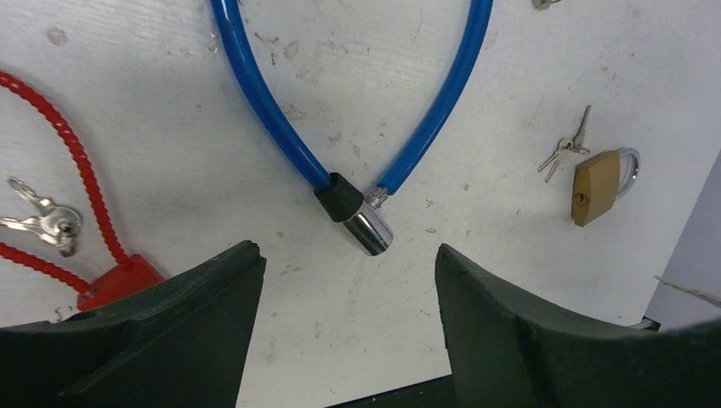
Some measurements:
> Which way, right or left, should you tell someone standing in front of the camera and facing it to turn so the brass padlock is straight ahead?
left
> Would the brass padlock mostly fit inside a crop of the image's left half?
no
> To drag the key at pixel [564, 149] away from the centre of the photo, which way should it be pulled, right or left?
right
